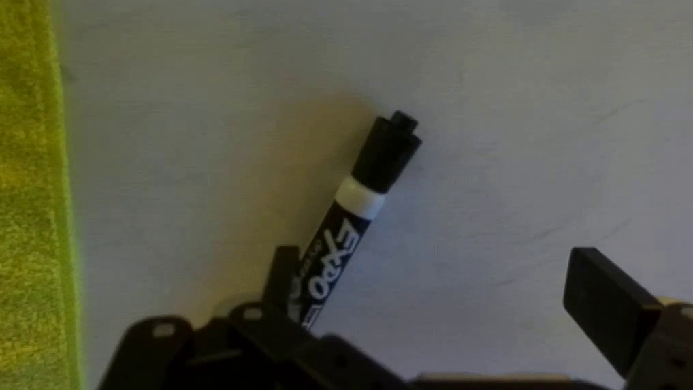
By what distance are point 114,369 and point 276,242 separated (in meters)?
0.11

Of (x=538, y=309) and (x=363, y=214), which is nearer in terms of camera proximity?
(x=363, y=214)

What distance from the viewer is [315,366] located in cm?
9.0

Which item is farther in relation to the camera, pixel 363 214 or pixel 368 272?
pixel 368 272

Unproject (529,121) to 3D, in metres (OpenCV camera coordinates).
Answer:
(0.069, -0.028, 0.190)

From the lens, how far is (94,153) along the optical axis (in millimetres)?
182

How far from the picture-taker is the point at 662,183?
204mm

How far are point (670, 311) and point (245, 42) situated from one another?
0.483 ft

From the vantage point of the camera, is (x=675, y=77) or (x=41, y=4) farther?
(x=675, y=77)

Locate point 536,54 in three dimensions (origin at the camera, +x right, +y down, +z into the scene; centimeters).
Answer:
(6.8, -5.1, 18.1)

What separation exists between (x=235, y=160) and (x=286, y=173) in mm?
20

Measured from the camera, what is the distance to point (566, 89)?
18.7cm

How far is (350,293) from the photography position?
0.21m

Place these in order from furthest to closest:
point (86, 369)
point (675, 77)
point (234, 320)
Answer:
point (86, 369) > point (675, 77) > point (234, 320)

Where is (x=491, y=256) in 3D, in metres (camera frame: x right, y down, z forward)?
(0.061, 0.026, 0.210)

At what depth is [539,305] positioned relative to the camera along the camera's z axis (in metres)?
0.22

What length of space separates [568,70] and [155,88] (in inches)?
5.88

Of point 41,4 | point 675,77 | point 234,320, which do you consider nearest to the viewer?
point 234,320

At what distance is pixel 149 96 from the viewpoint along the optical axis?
0.18m

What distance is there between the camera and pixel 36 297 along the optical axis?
0.20 meters

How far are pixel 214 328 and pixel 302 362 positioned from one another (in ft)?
0.12

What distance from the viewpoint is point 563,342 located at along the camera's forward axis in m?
0.23

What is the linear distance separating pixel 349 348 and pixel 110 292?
0.478 feet
